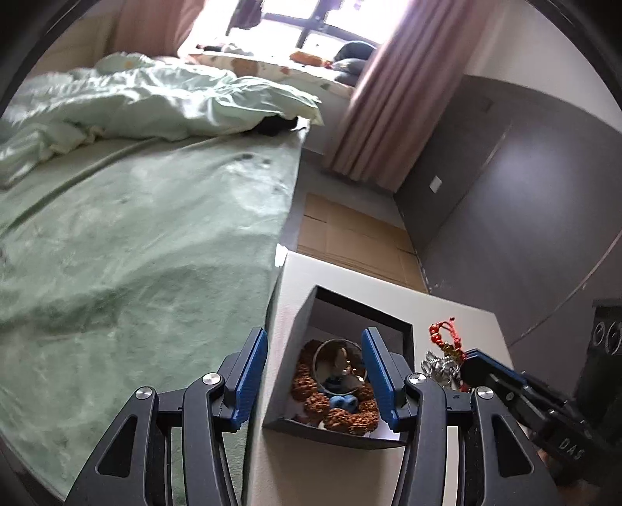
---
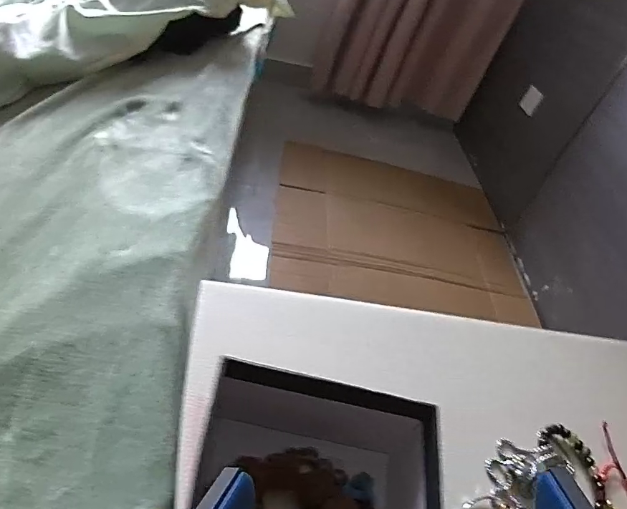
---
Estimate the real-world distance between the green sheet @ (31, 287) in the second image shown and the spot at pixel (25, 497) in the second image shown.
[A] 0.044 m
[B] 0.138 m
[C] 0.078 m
B
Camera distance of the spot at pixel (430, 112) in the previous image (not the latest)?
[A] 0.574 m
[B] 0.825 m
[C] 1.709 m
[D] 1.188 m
D
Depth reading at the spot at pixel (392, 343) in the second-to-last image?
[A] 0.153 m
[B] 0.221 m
B
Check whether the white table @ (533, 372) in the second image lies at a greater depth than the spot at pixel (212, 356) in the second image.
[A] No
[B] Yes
B
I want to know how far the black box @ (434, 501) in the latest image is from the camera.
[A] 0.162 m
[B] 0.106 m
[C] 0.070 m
A
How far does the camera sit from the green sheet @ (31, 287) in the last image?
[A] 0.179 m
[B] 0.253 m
B
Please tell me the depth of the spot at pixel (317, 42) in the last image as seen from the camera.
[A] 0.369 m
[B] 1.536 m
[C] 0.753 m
B
